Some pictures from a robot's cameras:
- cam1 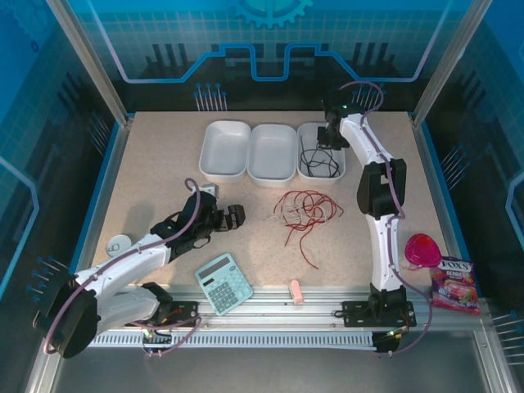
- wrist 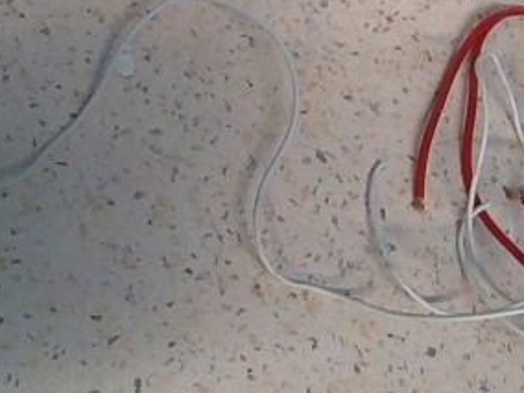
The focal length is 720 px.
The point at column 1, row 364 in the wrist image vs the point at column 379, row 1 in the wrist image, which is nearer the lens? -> the point at column 1, row 364 in the wrist image
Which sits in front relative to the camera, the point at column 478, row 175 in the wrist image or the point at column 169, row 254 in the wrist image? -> the point at column 169, row 254 in the wrist image
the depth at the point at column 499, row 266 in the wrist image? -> 27.4 centimeters
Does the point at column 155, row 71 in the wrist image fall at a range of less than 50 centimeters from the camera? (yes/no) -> yes
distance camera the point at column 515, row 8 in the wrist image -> 30.4 centimeters
